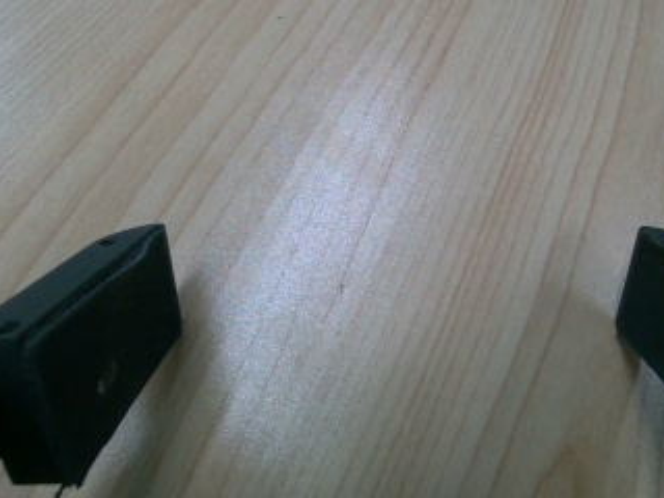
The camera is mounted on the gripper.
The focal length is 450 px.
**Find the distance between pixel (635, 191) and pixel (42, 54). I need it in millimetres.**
Straight line: 160 millimetres.

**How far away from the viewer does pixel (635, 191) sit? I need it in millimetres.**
Somewhere near 103 millimetres.

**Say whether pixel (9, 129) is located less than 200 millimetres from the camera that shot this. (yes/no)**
Yes.

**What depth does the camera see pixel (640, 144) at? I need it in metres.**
About 0.108 metres.

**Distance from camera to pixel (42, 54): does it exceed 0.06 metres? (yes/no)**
Yes.

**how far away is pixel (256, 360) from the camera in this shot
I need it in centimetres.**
About 9.3 centimetres from the camera.

